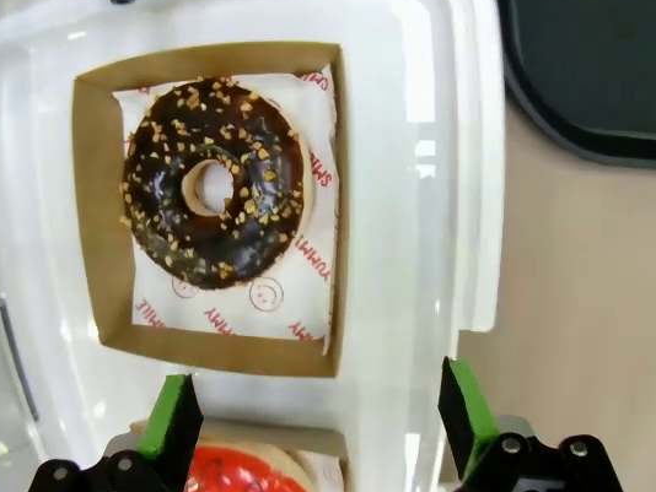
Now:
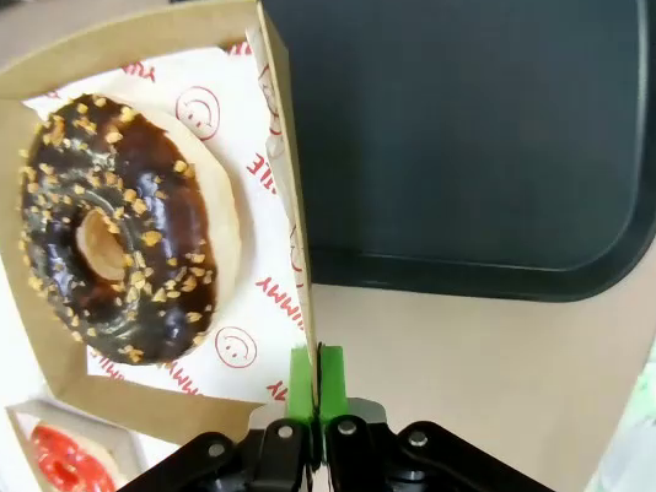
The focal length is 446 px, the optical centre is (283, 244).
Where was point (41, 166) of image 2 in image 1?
moved
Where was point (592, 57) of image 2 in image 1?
out of view
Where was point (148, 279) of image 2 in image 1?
moved
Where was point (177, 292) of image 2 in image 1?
moved
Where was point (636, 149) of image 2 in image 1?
out of view
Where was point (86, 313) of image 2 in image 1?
moved
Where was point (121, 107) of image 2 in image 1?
moved
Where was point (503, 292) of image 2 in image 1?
out of view
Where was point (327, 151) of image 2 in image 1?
[631, 27]
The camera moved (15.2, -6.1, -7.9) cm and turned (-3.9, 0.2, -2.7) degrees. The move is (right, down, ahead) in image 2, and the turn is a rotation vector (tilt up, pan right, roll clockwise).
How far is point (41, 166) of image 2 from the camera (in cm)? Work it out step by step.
Match in image 1: it moved, so can't triangulate
Depth ≈ 12.3 cm
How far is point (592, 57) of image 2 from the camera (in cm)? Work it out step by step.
Match in image 1: out of view, so can't triangulate
Depth ≈ 17.3 cm
